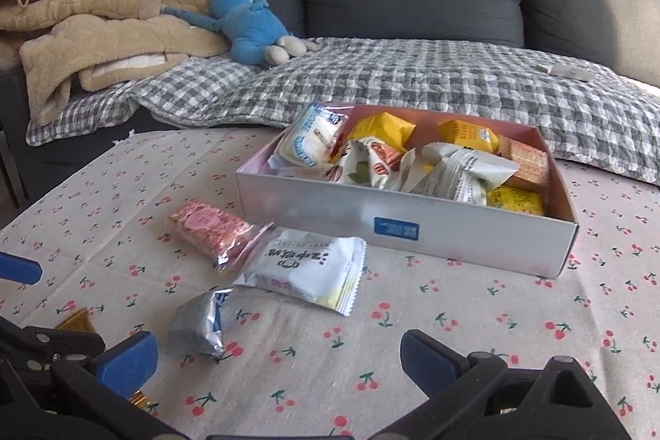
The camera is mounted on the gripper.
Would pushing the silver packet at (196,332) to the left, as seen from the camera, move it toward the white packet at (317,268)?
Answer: No
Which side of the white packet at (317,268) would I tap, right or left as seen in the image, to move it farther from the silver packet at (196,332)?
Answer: Left
